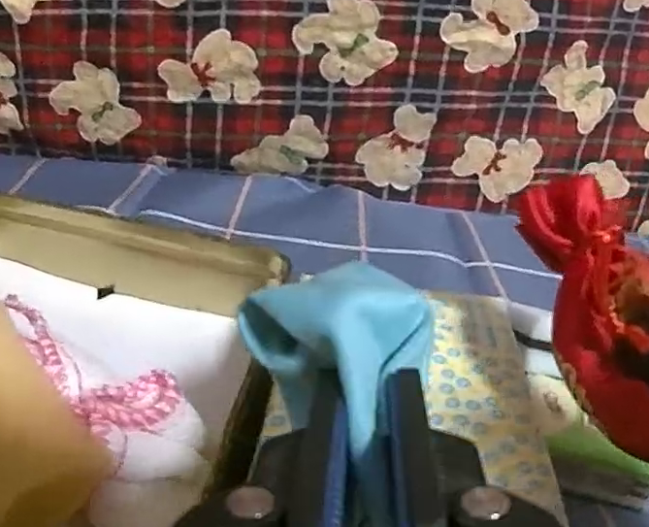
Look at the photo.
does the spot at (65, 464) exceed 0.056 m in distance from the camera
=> Yes.
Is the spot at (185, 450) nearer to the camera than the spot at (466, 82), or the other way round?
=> The spot at (185, 450).
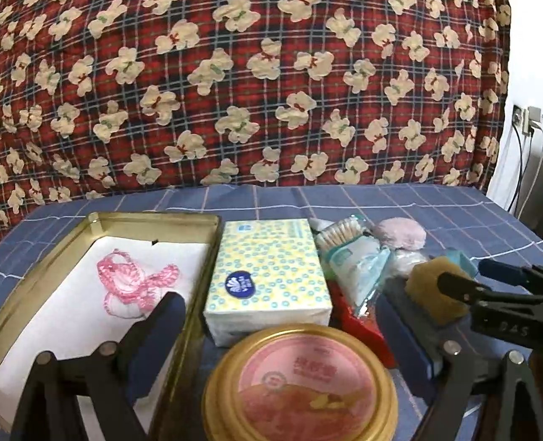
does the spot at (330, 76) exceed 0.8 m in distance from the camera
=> No.
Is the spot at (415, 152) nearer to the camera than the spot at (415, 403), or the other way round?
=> The spot at (415, 403).
